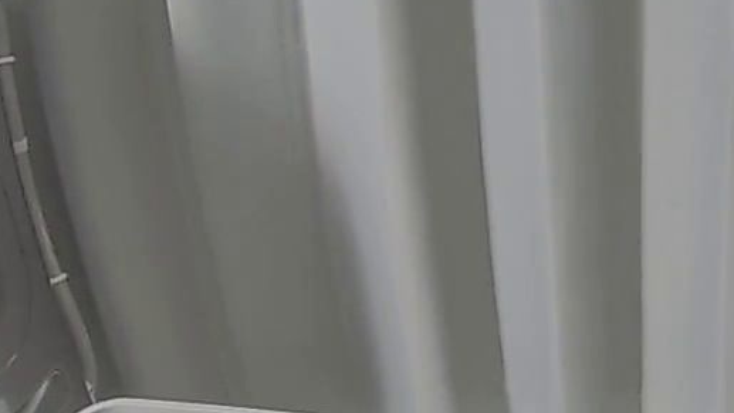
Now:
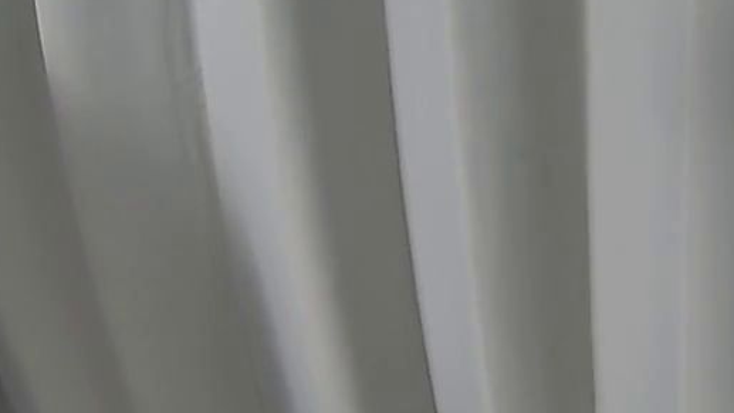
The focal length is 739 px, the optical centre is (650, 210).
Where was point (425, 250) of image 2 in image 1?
[503, 203]
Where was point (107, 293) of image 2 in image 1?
[215, 242]
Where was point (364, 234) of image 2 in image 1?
[452, 189]
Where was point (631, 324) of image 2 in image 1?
[678, 267]
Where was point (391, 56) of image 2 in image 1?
[479, 37]
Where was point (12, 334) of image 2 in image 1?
[115, 283]
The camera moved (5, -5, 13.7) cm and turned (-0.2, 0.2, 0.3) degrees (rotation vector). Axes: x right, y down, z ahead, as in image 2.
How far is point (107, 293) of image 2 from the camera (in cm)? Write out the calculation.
In image 1: (215, 242)
Lens distortion: too large to triangulate
Depth by eye: about 68.0 cm
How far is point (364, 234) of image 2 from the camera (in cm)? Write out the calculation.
In image 1: (452, 189)
Lens distortion: too large to triangulate
Depth by eye: about 70.5 cm
